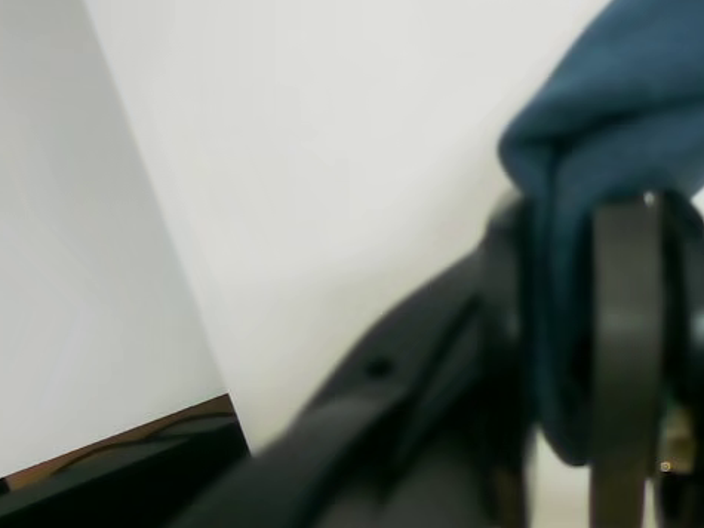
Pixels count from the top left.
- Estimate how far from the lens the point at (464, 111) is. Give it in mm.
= 258
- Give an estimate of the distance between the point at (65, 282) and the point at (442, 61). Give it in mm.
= 320
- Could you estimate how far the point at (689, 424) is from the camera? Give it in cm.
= 8.8
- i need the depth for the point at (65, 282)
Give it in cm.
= 51.4
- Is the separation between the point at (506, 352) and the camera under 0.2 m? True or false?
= True
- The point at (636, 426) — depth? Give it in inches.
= 3.4
